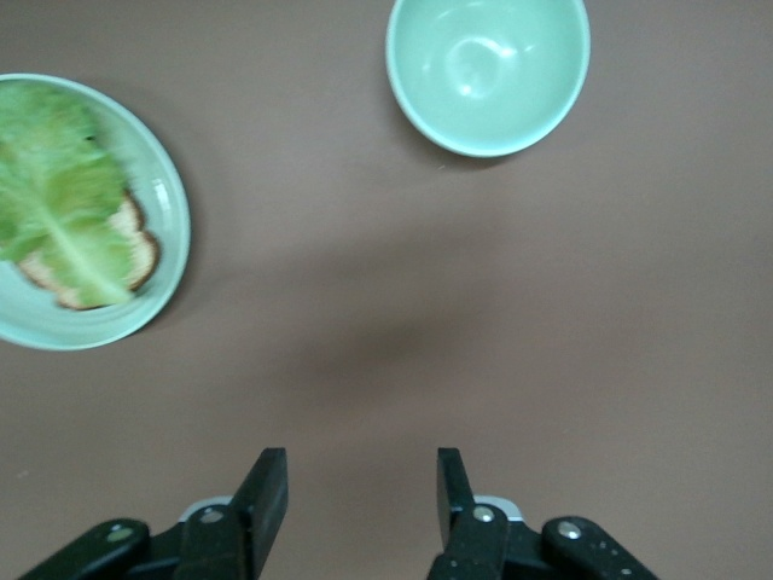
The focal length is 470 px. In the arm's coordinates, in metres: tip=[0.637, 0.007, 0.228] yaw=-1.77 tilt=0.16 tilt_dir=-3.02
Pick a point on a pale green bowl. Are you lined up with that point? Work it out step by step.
Pale green bowl: pixel (487, 73)
Going straight down, the gripper lands at: (363, 302)
Offset right in the picture ≈ 0.099 m
Offset up in the picture ≈ 0.177 m
Picture right, in the arm's axes = (cos(yaw), sin(yaw)) = (cos(-1.77), sin(-1.77)) = (-0.198, -0.980)
Picture up, in the arm's axes = (-sin(yaw), cos(yaw)) = (0.980, -0.198)
Move = offset right × picture right + offset up × picture up = 0.099 × (-0.198, -0.980) + 0.177 × (0.980, -0.198) = (0.154, -0.132) m
Goal = tip + move = (0.637, 0.007) + (0.154, -0.132) = (0.791, -0.125) m
Length of the move = √(0.154² + (-0.132)²) = 0.203 m
Lined up (within 0.02 m)? 0.203 ≥ 0.02, so no
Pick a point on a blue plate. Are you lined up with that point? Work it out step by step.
Blue plate: pixel (33, 320)
Going straight down, the gripper lands at: (363, 302)
Offset right in the picture ≈ -0.262 m
Offset up in the picture ≈ -0.002 m
Picture right, in the arm's axes = (cos(yaw), sin(yaw)) = (cos(-1.77), sin(-1.77)) = (-0.198, -0.980)
Picture up, in the arm's axes = (-sin(yaw), cos(yaw)) = (0.980, -0.198)
Move = offset right × picture right + offset up × picture up = -0.262 × (-0.198, -0.980) + (-0.002) × (0.980, -0.198) = (0.050, 0.257) m
Goal = tip + move = (0.637, 0.007) + (0.050, 0.257) = (0.687, 0.264) m
Length of the move = √(0.050² + 0.257²) = 0.262 m
Lined up (within 0.02 m)? 0.262 ≥ 0.02, so no
